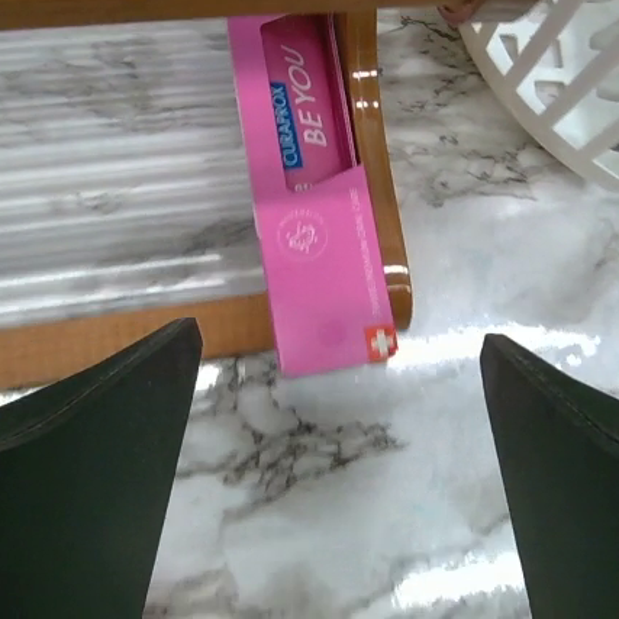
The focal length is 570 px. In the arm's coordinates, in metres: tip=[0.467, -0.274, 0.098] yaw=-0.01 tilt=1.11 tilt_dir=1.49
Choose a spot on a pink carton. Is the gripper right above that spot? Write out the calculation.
Pink carton: at (315, 219)
Where the gripper would land: (327, 356)
Error right in the picture ≈ -0.004 m
Error up in the picture ≈ 0.042 m
Picture right, in the arm's axes = (cos(yaw), sin(yaw)) = (cos(-0.01), sin(-0.01)) = (1.000, -0.010)
Picture up, in the arm's axes = (-sin(yaw), cos(yaw)) = (0.010, 1.000)
Move = error right × picture right + error up × picture up = -0.004 × (1.000, -0.010) + 0.042 × (0.010, 1.000) = (-0.004, 0.042) m
Target = tip + move = (0.467, -0.274) + (-0.004, 0.042) = (0.463, -0.232) m
Distance to move = √((-0.004)² + 0.042²) = 0.042 m
Lined up (within 0.02 m)? 0.042 ≥ 0.02, so no
